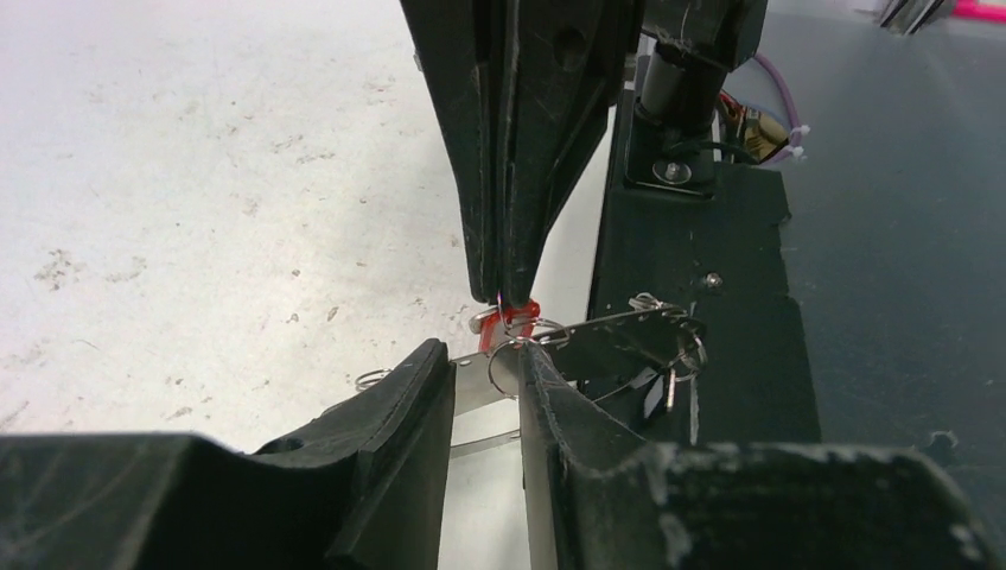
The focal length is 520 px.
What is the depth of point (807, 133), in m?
0.443
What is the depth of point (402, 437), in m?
0.083
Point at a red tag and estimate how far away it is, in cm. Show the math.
Pixel: (522, 315)
Edge pixels: (480, 335), (538, 315)
Size in the image = sqrt((538 - 480)^2 + (335 - 315)^2) = 61 px
Actual size ≈ 2.1 cm
Distance from the camera = focal length * actual size / size in the image = 520 * 2.1 / 61 = 17.9 cm
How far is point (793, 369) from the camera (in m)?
0.307
